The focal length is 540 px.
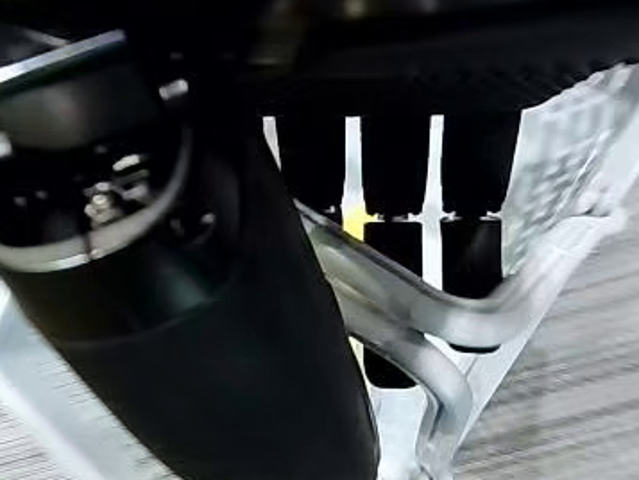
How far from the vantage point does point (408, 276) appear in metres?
0.105

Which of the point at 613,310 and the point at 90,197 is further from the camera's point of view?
the point at 613,310

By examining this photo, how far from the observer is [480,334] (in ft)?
0.343

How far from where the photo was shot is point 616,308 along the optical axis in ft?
1.910

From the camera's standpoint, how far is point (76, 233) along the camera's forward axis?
0.057 m

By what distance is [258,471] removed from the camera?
0.079 meters

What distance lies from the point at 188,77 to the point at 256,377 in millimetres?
36

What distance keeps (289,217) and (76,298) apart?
0.084ft

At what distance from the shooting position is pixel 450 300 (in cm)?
10.6

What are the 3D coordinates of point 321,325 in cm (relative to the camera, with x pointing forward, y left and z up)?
(7.4, 0.0, -1.2)

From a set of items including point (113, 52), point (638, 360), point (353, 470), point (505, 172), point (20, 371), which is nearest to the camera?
point (113, 52)

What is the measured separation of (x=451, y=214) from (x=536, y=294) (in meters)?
0.026

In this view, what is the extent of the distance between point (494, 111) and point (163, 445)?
72 mm

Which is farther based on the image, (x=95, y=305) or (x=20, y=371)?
(x=20, y=371)

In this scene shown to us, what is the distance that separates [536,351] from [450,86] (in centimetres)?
58.3

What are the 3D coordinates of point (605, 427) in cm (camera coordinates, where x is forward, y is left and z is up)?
(54.6, -30.7, -20.0)

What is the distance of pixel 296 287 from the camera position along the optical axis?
69 millimetres

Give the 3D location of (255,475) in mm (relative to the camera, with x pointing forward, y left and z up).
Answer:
(79, 10, -35)

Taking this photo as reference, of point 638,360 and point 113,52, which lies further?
point 638,360

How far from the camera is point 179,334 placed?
6.2 cm

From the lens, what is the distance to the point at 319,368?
0.246ft

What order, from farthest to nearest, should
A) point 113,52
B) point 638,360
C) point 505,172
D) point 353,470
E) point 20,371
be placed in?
point 638,360 > point 20,371 > point 505,172 > point 353,470 > point 113,52

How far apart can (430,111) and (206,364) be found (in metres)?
0.047
